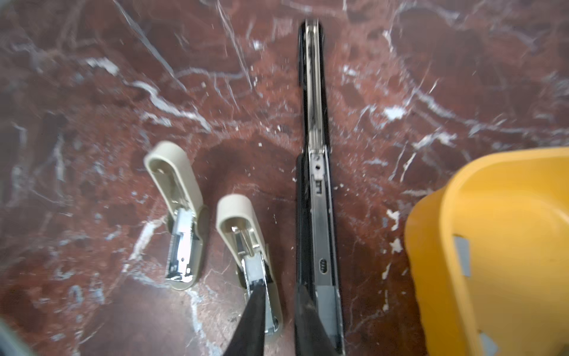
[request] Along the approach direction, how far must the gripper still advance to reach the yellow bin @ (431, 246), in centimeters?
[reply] 3.2
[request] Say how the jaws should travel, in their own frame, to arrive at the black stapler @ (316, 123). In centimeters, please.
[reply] 3.7 to the right, 4.8 up, 12.0 forward
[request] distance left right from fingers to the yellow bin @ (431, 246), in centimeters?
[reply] 9.8 to the right
